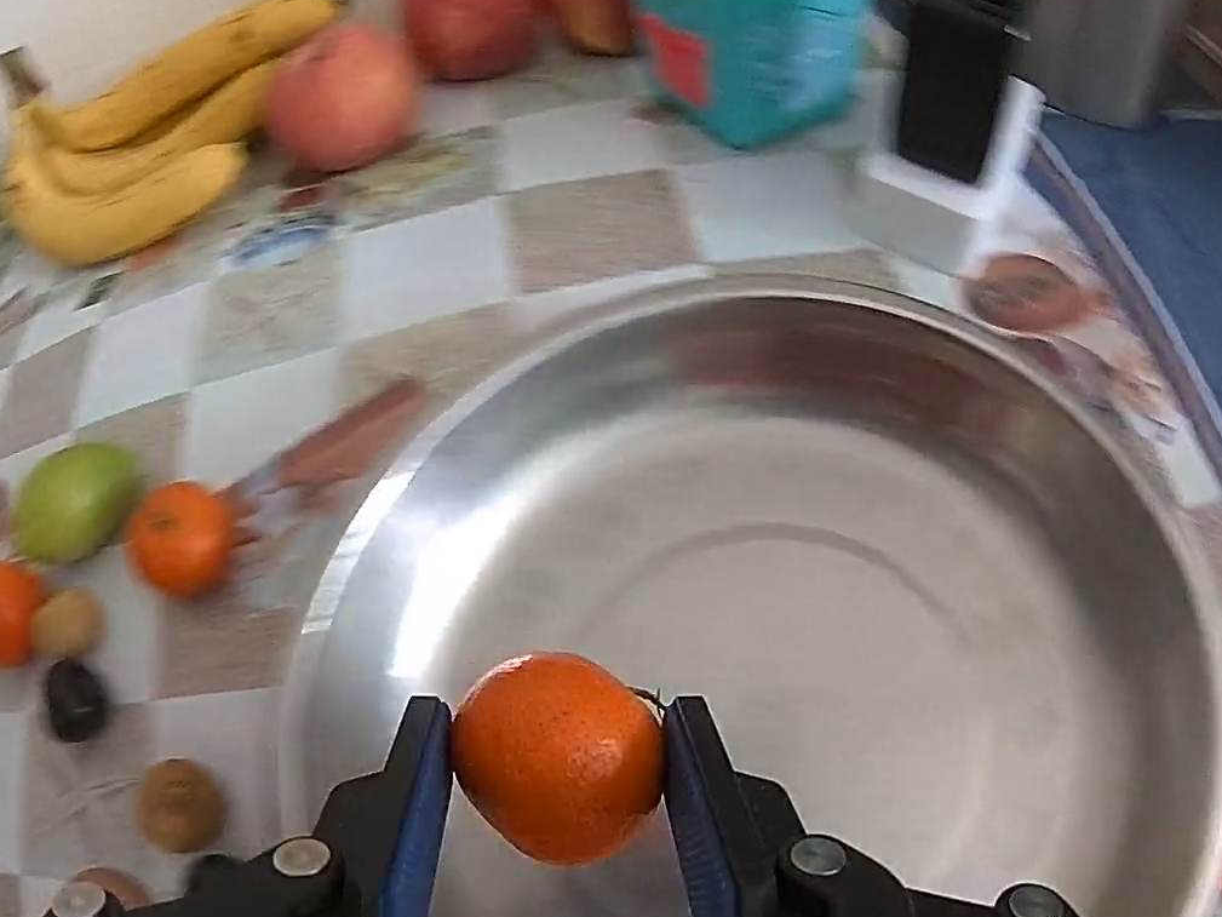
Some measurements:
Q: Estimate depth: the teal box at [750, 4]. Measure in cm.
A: 20.4 centimetres
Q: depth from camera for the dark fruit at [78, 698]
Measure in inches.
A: 7.7 inches
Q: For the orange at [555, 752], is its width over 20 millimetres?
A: Yes
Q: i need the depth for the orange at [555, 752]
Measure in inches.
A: 4.2 inches
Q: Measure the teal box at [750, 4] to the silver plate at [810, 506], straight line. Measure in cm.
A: 17.6 centimetres
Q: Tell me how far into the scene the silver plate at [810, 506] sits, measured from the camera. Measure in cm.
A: 19.6 centimetres
